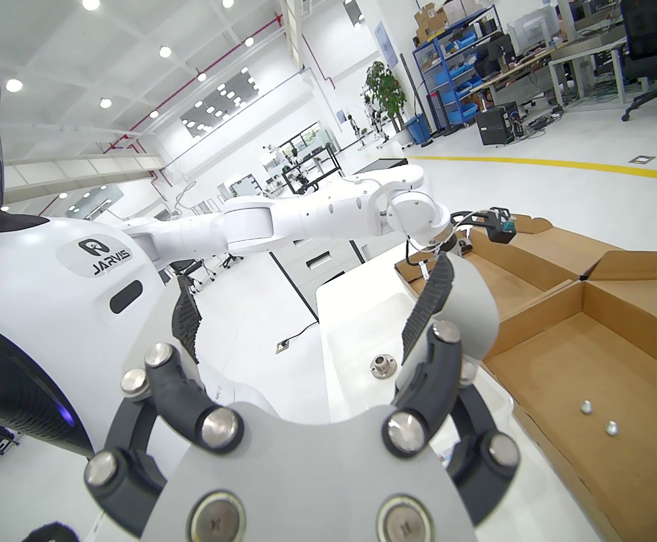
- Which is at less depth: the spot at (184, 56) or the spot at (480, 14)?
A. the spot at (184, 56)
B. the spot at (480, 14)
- B
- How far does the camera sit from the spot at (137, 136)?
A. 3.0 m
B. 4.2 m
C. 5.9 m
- C
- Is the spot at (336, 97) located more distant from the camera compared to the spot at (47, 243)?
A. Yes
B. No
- A
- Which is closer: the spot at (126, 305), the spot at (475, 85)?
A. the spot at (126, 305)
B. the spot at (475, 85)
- A
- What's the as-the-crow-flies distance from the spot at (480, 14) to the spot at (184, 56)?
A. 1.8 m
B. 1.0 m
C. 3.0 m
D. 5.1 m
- D
